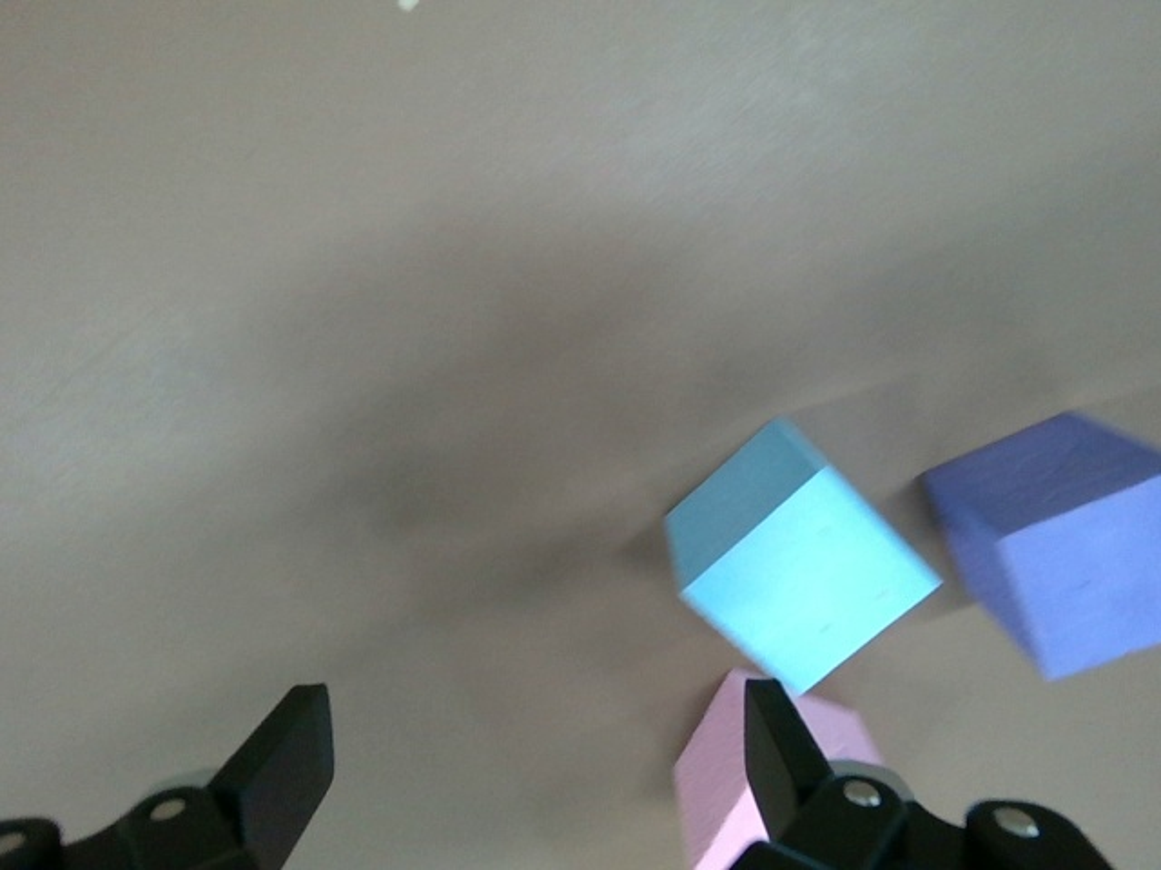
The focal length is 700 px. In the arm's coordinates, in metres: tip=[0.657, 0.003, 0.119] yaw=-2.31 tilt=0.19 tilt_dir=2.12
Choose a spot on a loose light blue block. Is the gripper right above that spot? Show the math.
Loose light blue block: pixel (799, 557)
Where the gripper would land: (570, 497)
Offset right in the image: about 0.077 m
Offset up in the image: about 0.001 m
Image right, in the arm's axes = (cos(yaw), sin(yaw)) = (cos(-2.31), sin(-2.31)) = (-0.674, -0.739)
Image up, in the arm's axes = (-sin(yaw), cos(yaw)) = (0.739, -0.674)
Move = offset right * image right + offset up * image up = 0.077 * (-0.674, -0.739) + 0.001 * (0.739, -0.674) = (-0.051, -0.058) m
New position = tip + move = (0.657, 0.003) + (-0.051, -0.058) = (0.606, -0.055) m
Distance to move = sqrt((-0.051)^2 + (-0.058)^2) = 0.077 m
Lined up (within 0.02 m)? 0.077 >= 0.02, so no
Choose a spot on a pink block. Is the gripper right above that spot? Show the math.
Pink block: pixel (719, 787)
Where the gripper would land: (570, 497)
Offset right in the image: about 0.059 m
Offset up in the image: about -0.105 m
Image right, in the arm's axes = (cos(yaw), sin(yaw)) = (cos(-2.31), sin(-2.31)) = (-0.674, -0.739)
Image up, in the arm's axes = (-sin(yaw), cos(yaw)) = (0.739, -0.674)
Move = offset right * image right + offset up * image up = 0.059 * (-0.674, -0.739) + (-0.105) * (0.739, -0.674) = (-0.117, 0.027) m
New position = tip + move = (0.657, 0.003) + (-0.117, 0.027) = (0.540, 0.030) m
Distance to move = sqrt((-0.117)^2 + 0.027^2) = 0.120 m
Lined up (within 0.02 m)? 0.120 >= 0.02, so no
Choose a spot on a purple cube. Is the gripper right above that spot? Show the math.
Purple cube: pixel (1063, 542)
Where the gripper would land: (570, 497)
Offset right in the image: about 0.158 m
Offset up in the image: about 0.009 m (measured parallel to the ground, though from here the point appears below the landing spot)
Image right, in the arm's axes = (cos(yaw), sin(yaw)) = (cos(-2.31), sin(-2.31)) = (-0.674, -0.739)
Image up, in the arm's axes = (-sin(yaw), cos(yaw)) = (0.739, -0.674)
Move = offset right * image right + offset up * image up = 0.158 * (-0.674, -0.739) + 0.009 * (0.739, -0.674) = (-0.100, -0.123) m
New position = tip + move = (0.657, 0.003) + (-0.100, -0.123) = (0.557, -0.120) m
Distance to move = sqrt((-0.100)^2 + (-0.123)^2) = 0.159 m
Lined up (within 0.02 m)? 0.159 >= 0.02, so no
